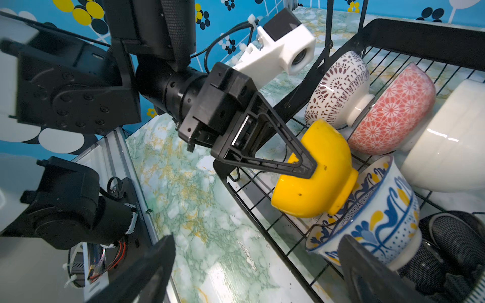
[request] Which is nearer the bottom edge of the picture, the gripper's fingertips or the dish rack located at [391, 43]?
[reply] The gripper's fingertips.
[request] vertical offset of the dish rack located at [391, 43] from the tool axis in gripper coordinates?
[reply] 111 mm up.
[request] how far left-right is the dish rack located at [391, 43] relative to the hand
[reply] 269 mm right.
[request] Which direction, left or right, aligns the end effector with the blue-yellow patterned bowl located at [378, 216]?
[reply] Right.
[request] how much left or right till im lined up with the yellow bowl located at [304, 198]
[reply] 46 mm right.
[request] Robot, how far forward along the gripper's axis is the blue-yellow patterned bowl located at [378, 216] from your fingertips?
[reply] Approximately 27 mm.
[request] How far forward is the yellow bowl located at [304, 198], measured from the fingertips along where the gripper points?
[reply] Approximately 56 mm.
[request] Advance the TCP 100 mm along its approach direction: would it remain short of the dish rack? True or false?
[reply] True.
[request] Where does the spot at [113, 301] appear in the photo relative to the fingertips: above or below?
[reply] Below.
